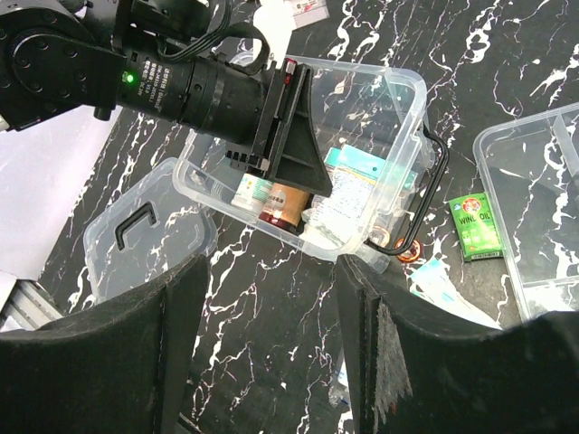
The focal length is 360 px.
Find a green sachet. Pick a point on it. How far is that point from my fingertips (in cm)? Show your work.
Where the fingertips would meet: at (270, 260), depth ≈ 14.9 cm
Green sachet: at (473, 217), depth ≈ 32.0 cm
Ahead = object depth − fingertip depth = 32.0 − 14.9 = 17.1 cm
Right of the fingertips ≈ 17.4 cm
Down from the fingertips ≈ -1.9 cm
Distance = √(ahead² + right² + down²) = √(17.1² + 17.4² + (-1.9)²) = 24.5 cm
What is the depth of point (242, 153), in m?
0.29
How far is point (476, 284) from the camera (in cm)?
32.3
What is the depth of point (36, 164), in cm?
60.3
